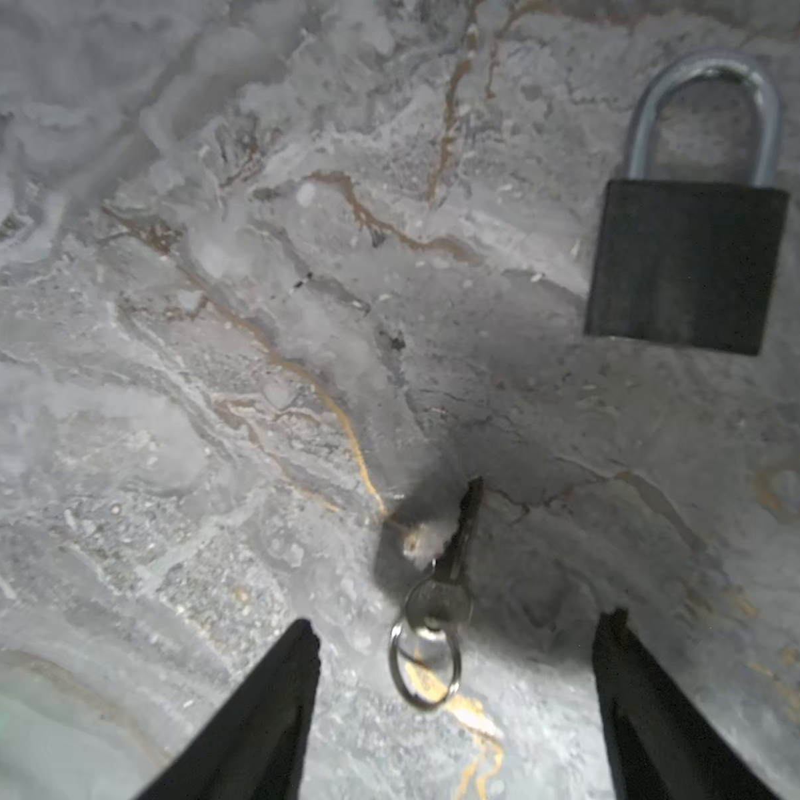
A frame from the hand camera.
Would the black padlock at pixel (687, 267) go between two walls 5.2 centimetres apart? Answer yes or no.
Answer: Yes.
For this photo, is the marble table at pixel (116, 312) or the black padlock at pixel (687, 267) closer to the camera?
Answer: The black padlock.
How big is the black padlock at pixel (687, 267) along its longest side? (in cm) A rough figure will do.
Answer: About 5 centimetres.
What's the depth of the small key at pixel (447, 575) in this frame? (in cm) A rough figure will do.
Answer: About 11 centimetres.
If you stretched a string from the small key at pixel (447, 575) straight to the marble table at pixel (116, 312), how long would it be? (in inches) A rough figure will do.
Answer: About 4 inches.
